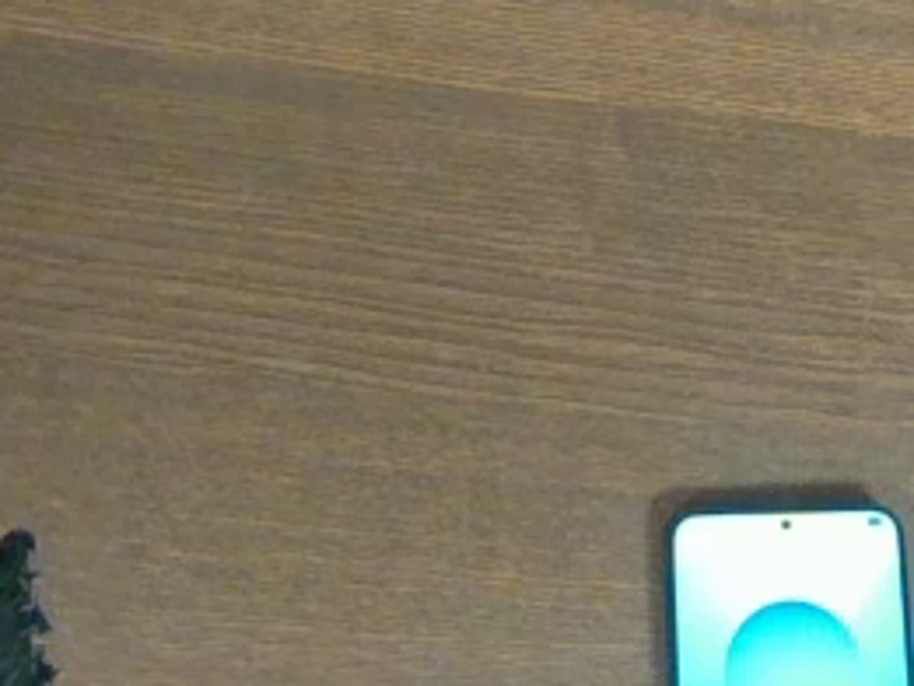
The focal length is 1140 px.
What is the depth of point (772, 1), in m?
0.410
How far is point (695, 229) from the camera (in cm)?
38.6
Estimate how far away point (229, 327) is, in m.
0.362
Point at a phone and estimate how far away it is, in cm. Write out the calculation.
Position in the image: (793, 614)
Endpoints: (673, 682), (911, 673)
Size in the image = √((911 − 673)² + (682 − 673)²) = 238 px
Actual size ≈ 7.5 cm
Depth = focal length × actual size ÷ size in the image = 1140 × 7.5 ÷ 238 = 35.9 cm
